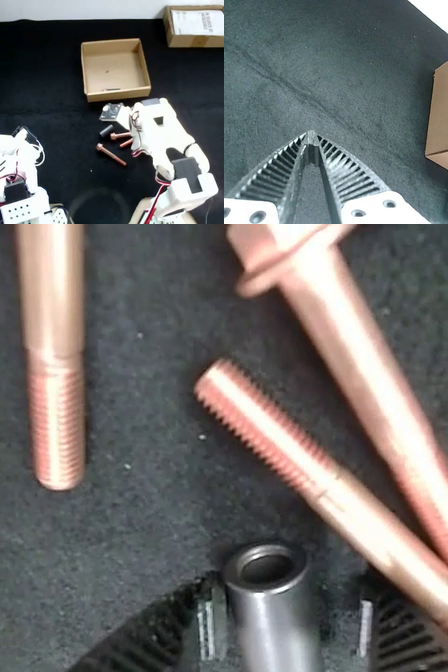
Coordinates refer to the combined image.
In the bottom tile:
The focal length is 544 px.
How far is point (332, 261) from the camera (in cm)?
9.1
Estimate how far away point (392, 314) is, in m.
0.102
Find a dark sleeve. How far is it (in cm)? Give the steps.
Pixel: (277, 637)
Edge pixels: (236, 634), (317, 615)
Size in pixels = √((317 - 236)² + (634 - 615)²) = 83 px
True size ≈ 1.9 cm
Depth = focal length × true size / size in pixels = 544 × 1.9 / 83 = 12.5 cm
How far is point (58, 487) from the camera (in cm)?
12.9
